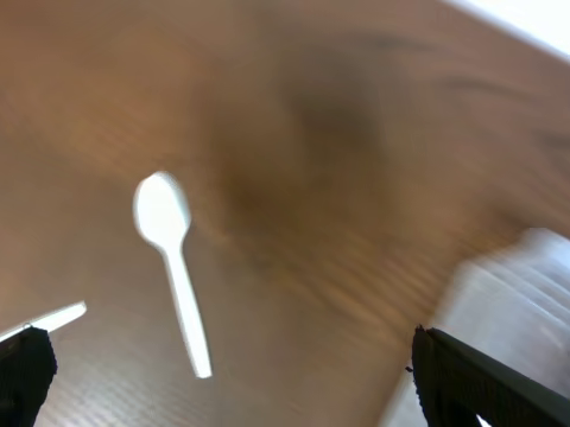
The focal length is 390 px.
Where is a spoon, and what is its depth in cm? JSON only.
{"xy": [160, 209], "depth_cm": 31.8}
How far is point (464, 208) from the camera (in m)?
0.346
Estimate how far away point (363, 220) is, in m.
0.335
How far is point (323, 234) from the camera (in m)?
0.329
